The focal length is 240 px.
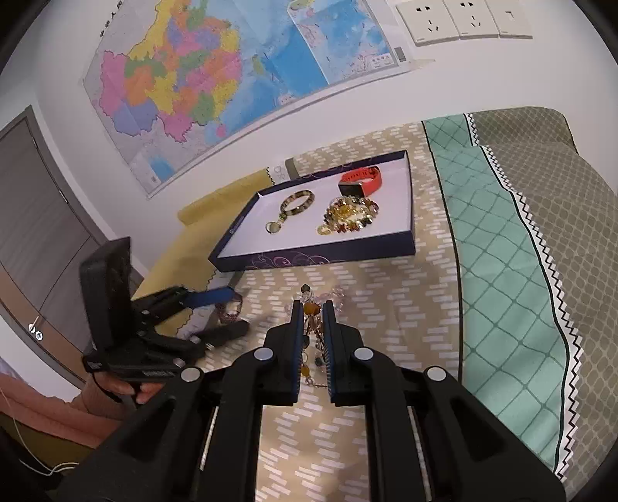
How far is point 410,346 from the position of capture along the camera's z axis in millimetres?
156

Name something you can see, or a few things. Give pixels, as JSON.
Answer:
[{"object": "teal band", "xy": [502, 270]}]

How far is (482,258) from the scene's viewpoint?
0.560 ft

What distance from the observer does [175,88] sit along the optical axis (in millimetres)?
414

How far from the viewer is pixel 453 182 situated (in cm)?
25.4

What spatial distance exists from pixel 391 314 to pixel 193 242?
0.51 m

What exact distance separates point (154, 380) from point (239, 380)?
0.14 m

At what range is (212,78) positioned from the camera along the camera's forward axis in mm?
389

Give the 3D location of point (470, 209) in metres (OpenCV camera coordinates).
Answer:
(0.174, -0.043, 0.215)

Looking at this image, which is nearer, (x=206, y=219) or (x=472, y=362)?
(x=472, y=362)

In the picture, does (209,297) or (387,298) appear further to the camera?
(209,297)

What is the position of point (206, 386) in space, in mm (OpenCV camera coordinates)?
(-35, 46, 64)

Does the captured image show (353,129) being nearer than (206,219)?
Yes

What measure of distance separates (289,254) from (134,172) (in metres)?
0.82

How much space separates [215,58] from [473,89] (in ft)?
1.66

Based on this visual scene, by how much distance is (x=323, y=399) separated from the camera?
15.6 cm

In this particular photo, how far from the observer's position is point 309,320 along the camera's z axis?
12.7 cm

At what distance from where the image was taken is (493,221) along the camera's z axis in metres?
0.19
